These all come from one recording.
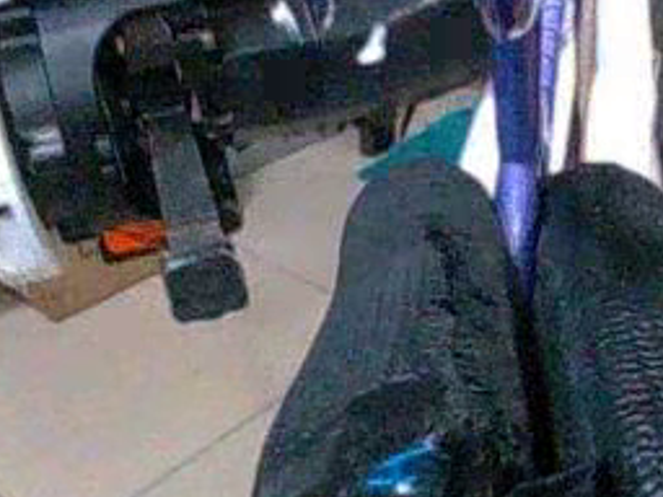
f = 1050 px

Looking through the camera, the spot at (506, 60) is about eight centimetres away.
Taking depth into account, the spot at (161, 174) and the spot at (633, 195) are twelve centimetres apart.
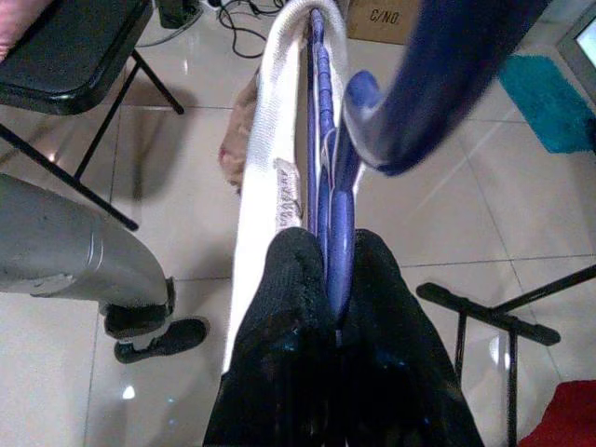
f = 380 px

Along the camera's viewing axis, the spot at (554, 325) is one hundred five centimetres out.
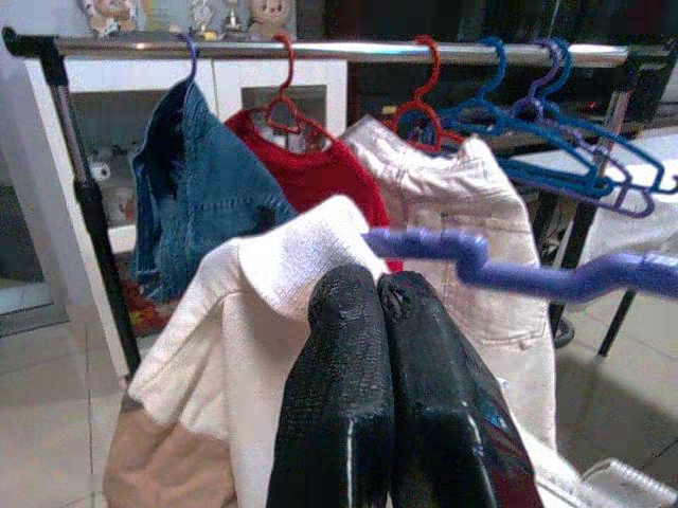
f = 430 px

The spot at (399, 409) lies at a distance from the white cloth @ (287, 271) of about five centimetres.
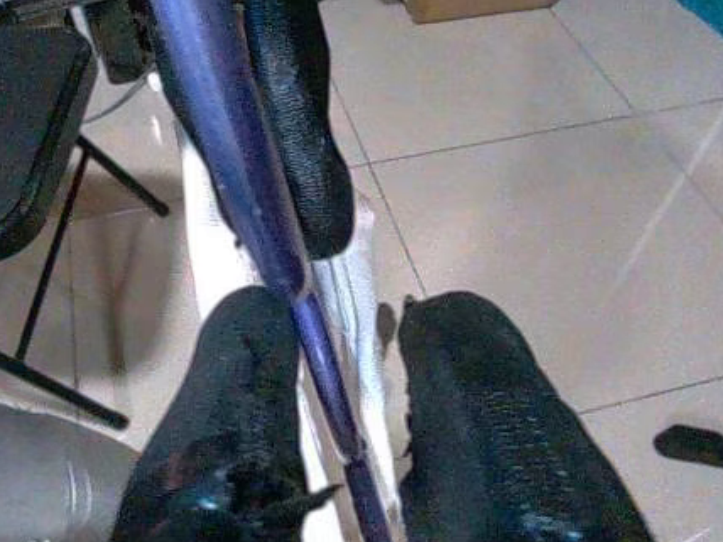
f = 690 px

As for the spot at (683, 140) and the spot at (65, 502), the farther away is the spot at (683, 140).
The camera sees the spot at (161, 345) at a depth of one hundred six centimetres.
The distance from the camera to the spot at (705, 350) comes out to one hundred eight centimetres.
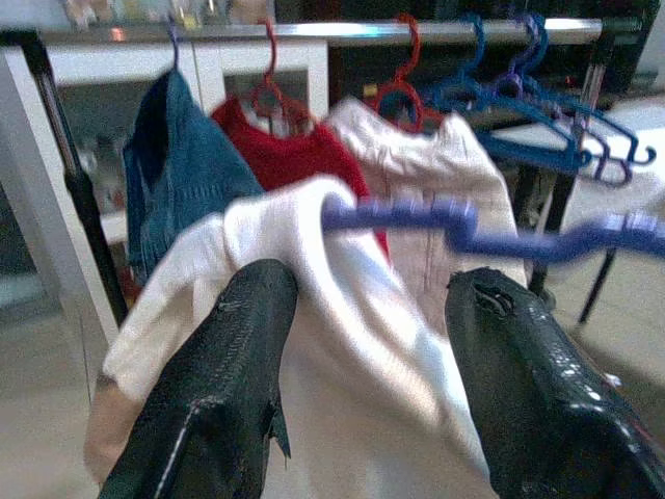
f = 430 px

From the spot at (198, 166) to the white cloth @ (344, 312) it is thirty-nine centimetres.
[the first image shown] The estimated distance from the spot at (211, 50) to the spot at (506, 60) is twelve centimetres.
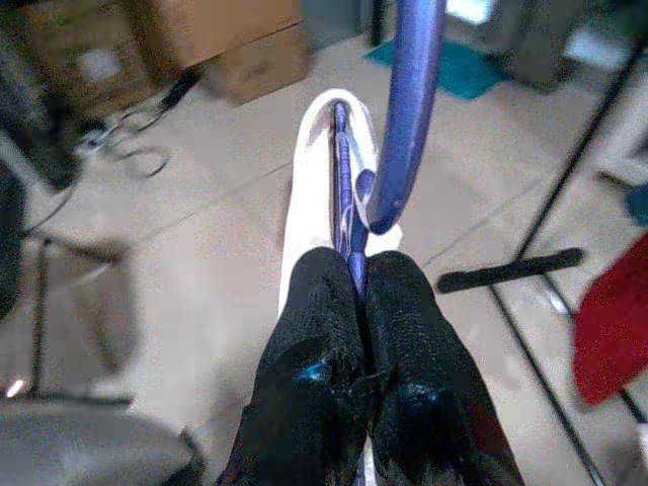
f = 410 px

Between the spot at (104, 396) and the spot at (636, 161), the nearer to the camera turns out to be the spot at (104, 396).
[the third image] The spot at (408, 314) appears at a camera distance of eight centimetres.
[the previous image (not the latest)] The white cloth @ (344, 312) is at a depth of ten centimetres.
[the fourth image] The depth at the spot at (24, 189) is seventy-four centimetres.
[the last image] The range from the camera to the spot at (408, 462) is six centimetres.
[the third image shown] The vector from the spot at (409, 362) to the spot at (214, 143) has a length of forty-three centimetres.
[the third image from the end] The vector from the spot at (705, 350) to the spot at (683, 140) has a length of forty-six centimetres.
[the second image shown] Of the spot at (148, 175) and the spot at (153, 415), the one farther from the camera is the spot at (148, 175).
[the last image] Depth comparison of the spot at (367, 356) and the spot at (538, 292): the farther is the spot at (538, 292).
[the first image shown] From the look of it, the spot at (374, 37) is twenty centimetres from the camera.
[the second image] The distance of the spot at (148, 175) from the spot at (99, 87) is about thirty-seven centimetres.
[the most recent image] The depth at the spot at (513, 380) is eighty-six centimetres.
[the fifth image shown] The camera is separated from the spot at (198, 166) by forty-five centimetres.
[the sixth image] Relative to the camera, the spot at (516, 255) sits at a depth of ninety-seven centimetres.
